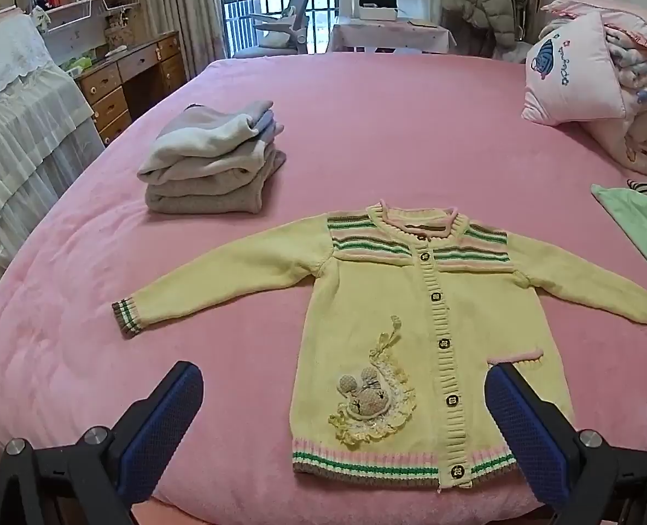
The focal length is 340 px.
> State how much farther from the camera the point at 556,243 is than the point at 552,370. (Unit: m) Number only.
0.179
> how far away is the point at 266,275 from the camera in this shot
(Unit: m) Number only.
0.446
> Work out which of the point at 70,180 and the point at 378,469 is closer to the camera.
point at 378,469
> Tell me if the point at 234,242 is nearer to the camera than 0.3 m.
Nope
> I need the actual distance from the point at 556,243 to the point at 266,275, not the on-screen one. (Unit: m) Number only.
0.479
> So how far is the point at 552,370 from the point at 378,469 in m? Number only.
0.220
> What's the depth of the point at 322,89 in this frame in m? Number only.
0.995
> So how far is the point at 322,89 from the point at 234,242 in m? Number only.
0.746
